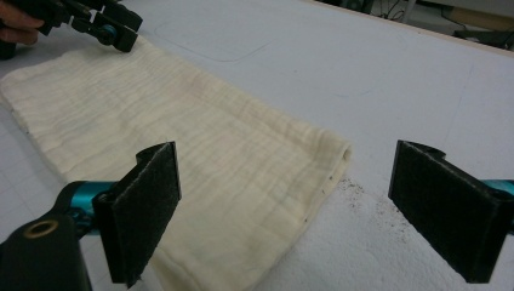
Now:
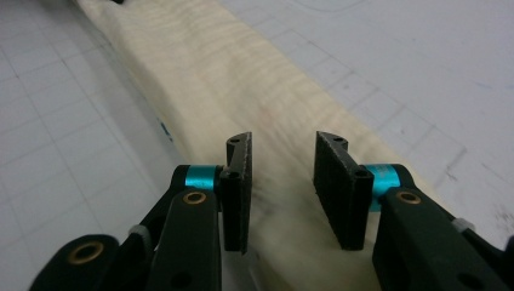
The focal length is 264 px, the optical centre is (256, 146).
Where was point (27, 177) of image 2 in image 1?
out of view
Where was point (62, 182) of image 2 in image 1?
[19, 214]
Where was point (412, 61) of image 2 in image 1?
[291, 87]
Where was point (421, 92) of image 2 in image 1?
[295, 108]
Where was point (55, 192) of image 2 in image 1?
[13, 221]
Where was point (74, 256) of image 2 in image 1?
on the gripper
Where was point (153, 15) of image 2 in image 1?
[91, 85]
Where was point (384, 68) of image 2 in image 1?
[269, 96]
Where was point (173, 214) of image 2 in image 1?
on the gripper
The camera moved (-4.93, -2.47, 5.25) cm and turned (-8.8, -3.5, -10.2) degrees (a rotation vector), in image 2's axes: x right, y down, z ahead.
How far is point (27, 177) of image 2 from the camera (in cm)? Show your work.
In image 1: out of view, so can't triangulate
Estimated depth ≈ 11.4 cm
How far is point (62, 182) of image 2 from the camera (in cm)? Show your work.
In image 1: (19, 214)
Lens distortion: small
With the camera's turn undone = (19, 214) rotated by (8.8, 3.5, 10.2) degrees = (46, 132)
Disparity in y = 132 - 182 = -50 px
Pixels from centre = 132 - 146 = -14 px
Depth = (focal length × move down - pixels from centre × move ahead) / disparity = (264 × (-2.47) - (-14) × 5.25) / (-50) = (-652.08 - (-73.5)) / (-50) = -578.58 / (-50) = 11.6 cm
